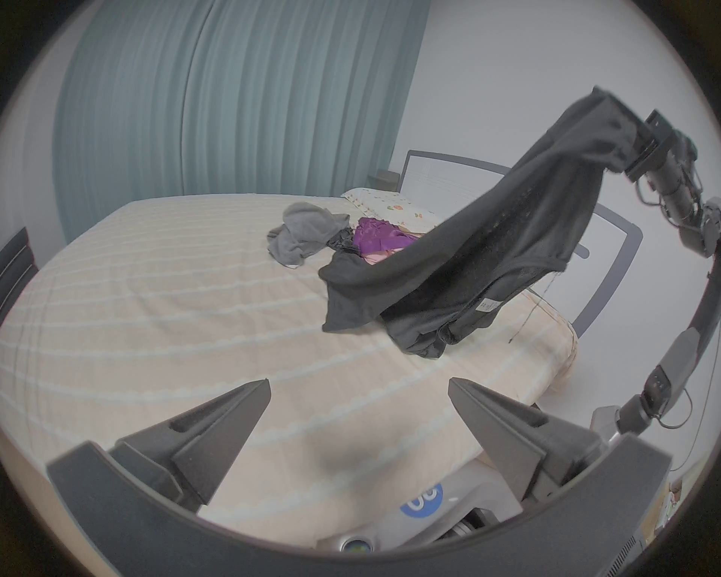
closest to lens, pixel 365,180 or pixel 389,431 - pixel 389,431
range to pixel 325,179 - 4.9 ft
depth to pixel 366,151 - 4.9 ft
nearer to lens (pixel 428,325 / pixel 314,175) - pixel 428,325
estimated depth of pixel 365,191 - 3.9 ft
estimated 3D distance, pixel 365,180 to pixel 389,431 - 6.2 ft
